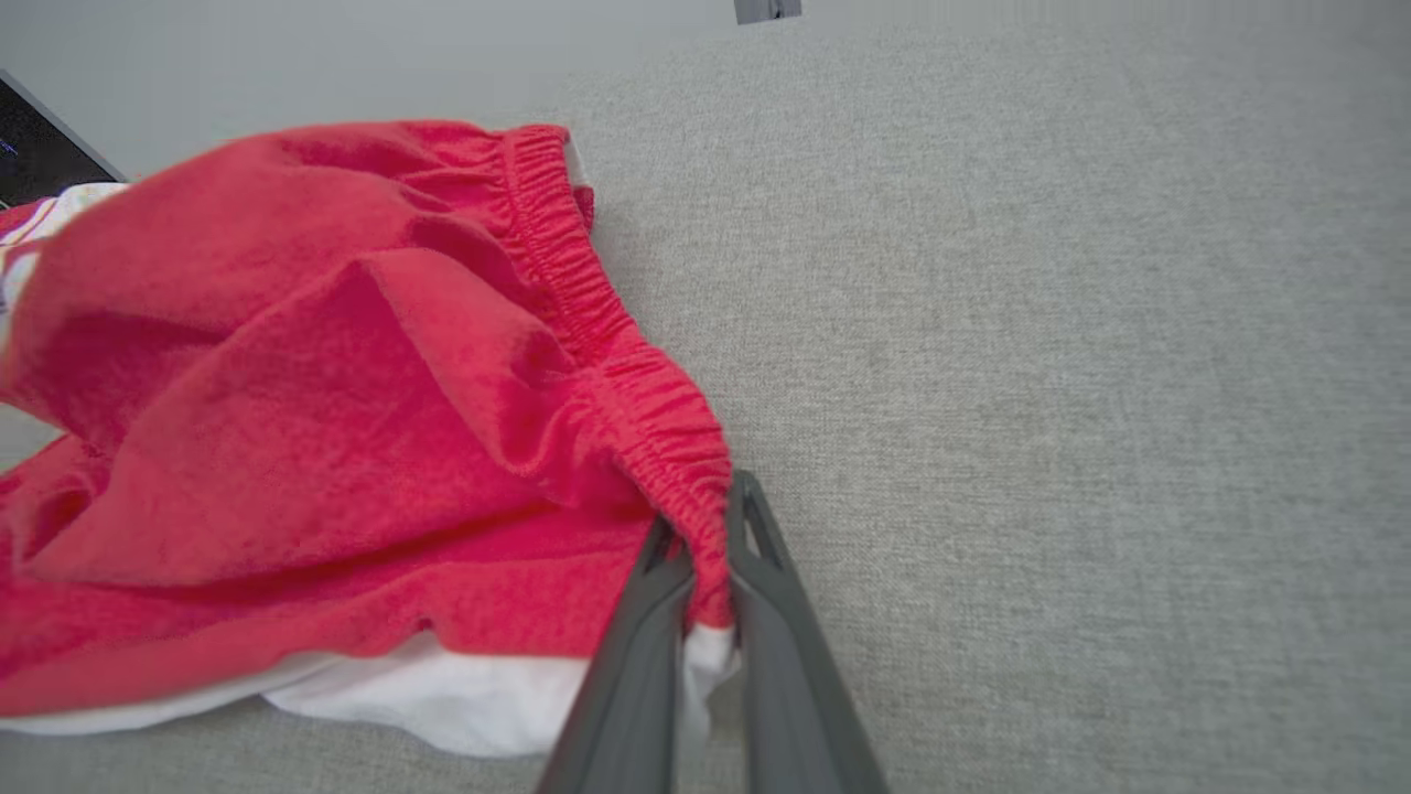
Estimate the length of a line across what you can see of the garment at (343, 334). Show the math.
True span ≈ 12.6 cm
Edges: (326, 127), (370, 656)
Span in pixels = √((370 - 326)² + (656 - 127)²) = 531 px
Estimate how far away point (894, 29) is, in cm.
25.7
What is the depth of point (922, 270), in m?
0.155
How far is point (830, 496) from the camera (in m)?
0.127
